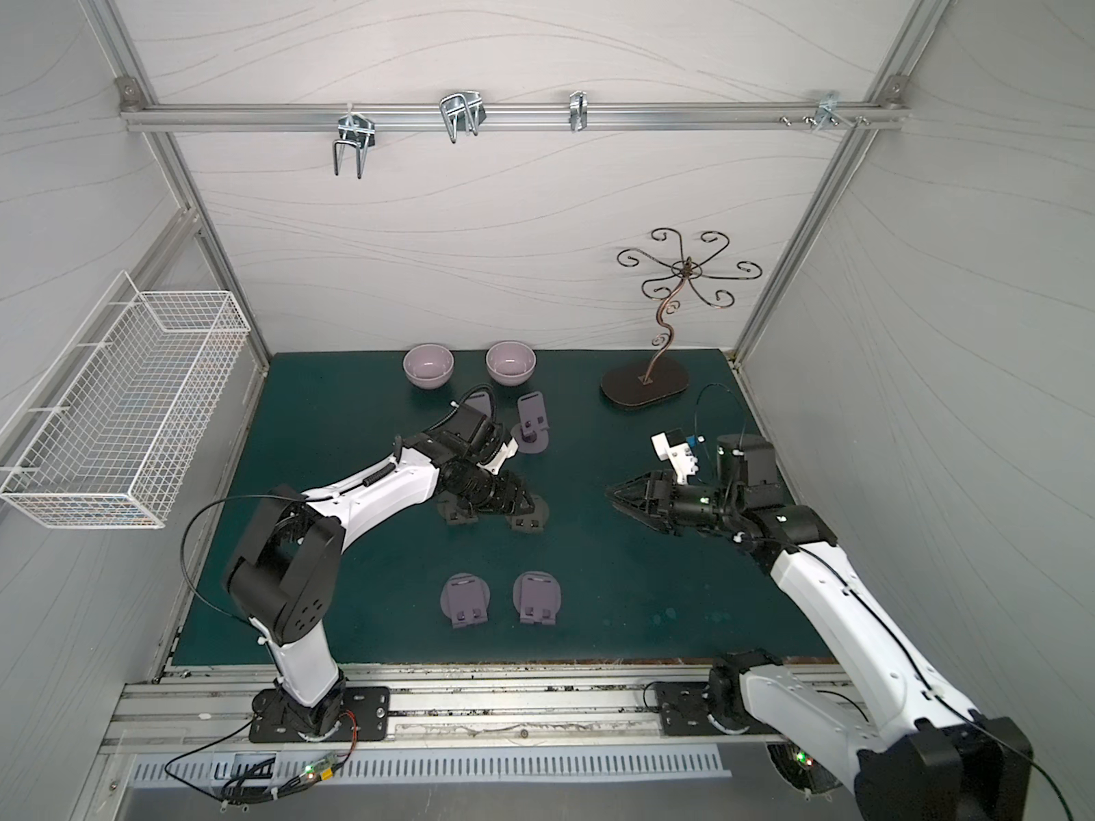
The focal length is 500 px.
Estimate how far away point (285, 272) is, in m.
1.09
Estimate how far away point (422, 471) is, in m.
0.64
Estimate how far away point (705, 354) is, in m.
1.26
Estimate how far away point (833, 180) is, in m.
0.91
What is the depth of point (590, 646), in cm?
81.8
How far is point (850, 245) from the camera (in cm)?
92.1
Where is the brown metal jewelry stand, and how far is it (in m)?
(644, 383), 1.172 m
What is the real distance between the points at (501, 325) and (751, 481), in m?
0.71
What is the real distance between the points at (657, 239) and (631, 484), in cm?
54.3
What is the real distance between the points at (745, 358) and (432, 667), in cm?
101.8
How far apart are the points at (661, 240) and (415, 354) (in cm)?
57.7
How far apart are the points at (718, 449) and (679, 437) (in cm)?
9.5
